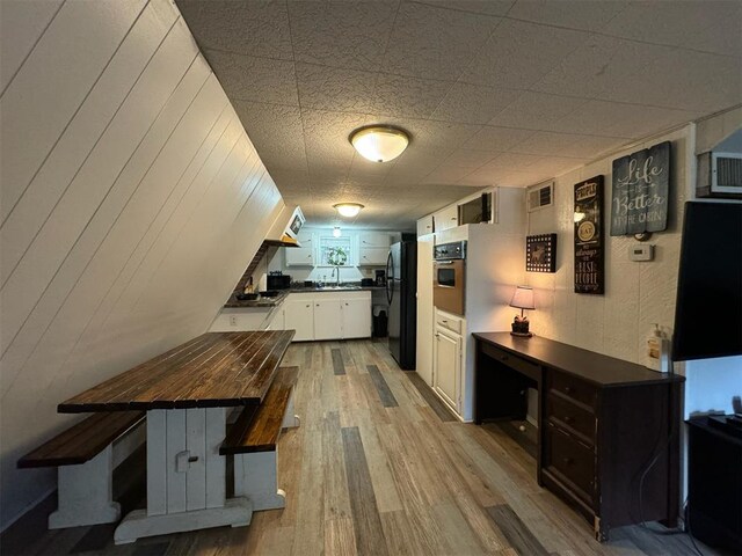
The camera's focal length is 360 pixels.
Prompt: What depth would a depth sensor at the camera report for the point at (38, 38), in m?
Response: ~1.11 meters.

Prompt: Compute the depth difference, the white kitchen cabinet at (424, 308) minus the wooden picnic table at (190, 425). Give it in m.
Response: ~1.97 meters.

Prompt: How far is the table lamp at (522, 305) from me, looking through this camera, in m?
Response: ~2.87 meters.

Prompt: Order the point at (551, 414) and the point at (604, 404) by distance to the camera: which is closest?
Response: The point at (604, 404).

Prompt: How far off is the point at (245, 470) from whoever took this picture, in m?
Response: ~2.06 meters.

